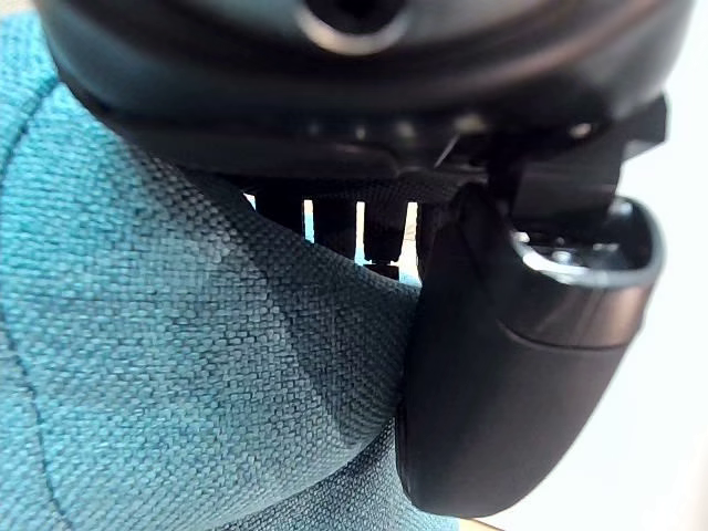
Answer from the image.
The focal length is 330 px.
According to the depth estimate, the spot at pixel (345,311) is 6.8 centimetres from the camera.
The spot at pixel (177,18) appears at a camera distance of 3.7 centimetres.
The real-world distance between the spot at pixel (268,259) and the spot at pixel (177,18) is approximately 3.7 centimetres.
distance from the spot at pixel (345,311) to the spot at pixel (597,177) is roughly 4.9 centimetres
